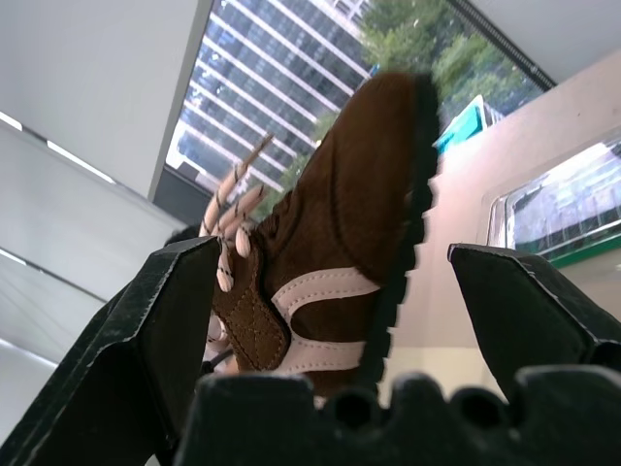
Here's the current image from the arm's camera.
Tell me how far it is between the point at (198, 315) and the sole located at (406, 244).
7.1 cm
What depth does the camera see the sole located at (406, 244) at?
12.5 cm
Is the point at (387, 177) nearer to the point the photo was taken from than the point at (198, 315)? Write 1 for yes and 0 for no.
0
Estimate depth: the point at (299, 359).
13.9 cm
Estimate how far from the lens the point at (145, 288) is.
6.6 cm
